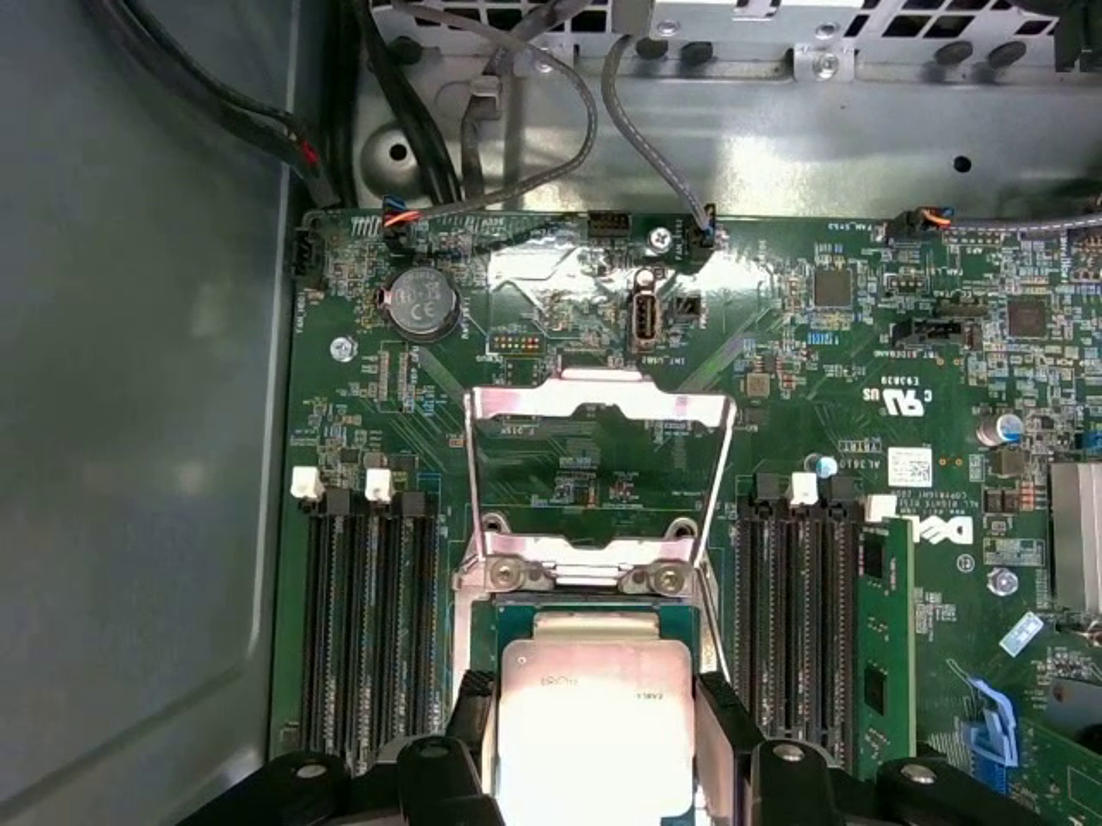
Determine the physical width of the round coin battery. [centimeters] Use a full sentence. The span of the round coin battery from edge to edge is 2.1 cm.
Of the green board and the chip, which is a longer way from the camera? Use a full sentence. From the camera's viewpoint, the farther of the green board and the chip is the green board.
Need depth of the round coin battery from the camera. [centimeters] Use a full sentence. In this image, the depth of the round coin battery is roughly 20.0 cm.
